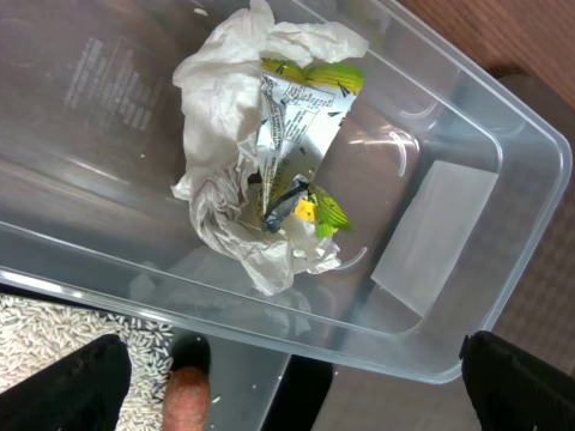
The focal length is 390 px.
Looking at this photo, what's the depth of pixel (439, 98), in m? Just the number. 0.184
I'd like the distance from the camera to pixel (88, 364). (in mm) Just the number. 78
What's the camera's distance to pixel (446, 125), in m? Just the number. 0.219
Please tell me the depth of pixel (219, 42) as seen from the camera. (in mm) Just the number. 172
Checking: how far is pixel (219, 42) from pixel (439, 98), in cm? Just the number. 10.5
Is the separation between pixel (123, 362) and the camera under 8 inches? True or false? true
